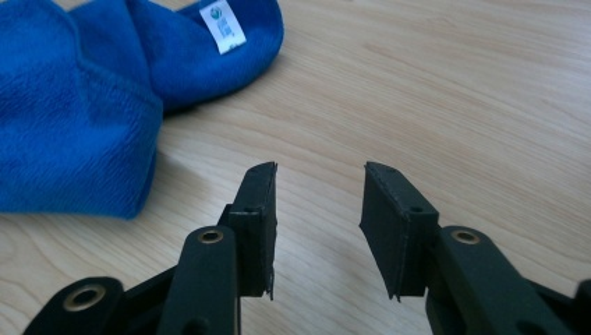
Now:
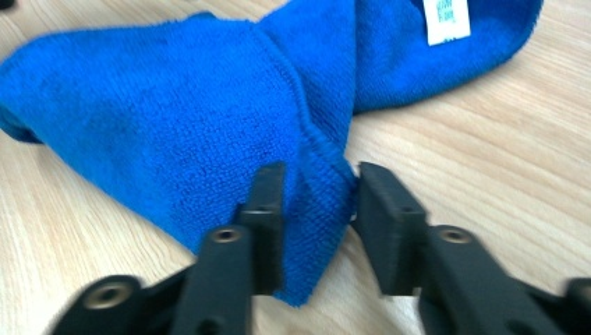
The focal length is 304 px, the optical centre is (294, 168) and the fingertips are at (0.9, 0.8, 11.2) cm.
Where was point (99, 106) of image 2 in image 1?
out of view
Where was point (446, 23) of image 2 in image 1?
[228, 36]
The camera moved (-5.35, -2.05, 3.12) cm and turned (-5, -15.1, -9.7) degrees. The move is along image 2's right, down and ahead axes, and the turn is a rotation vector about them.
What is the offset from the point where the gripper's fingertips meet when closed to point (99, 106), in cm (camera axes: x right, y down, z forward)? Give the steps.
In image 1: out of view, so can't triangulate
Depth ≈ 10.8 cm
Right of the camera = (x - centre x) × depth / focal length = (99 - 294) × 10.8 / 304 = -6.9 cm
Down from the camera = (y - centre y) × depth / focal length = (106 - 168) × 10.8 / 304 = -2.2 cm
Offset = (right, down, depth) - fingertips = (-6.9, -2.2, 10.8) - (0.9, 0.8, 11.2) = (-7.8, -3.0, -0.4) cm
Between the fingers? no
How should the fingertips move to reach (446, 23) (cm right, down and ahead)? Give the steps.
In image 1: (228, 36)
Lens distortion: small
Without the rotation = (228, 36) rotated by (5, 15.1, 9.7) degrees = (334, 2)
Parallax in x = 334 - 446 = -112 px
Pixels from centre = 334 - 294 = 40 px
Depth = (focal length × move right - pixels from centre × move ahead) / parallax = (304 × (-5.35) - 40 × 3.12) / (-112) = (-1626.4 - 124.8) / (-112) = -1751.2 / (-112) = 15.6 cm
Right of the camera ≈ 7.9 cm
Down from the camera ≈ -7.6 cm
Offset = (right, down, depth) - fingertips = (7.9, -7.6, 15.6) - (0.9, 0.8, 11.2) = (7.0, -8.4, 4.4) cm
Between the fingers? no
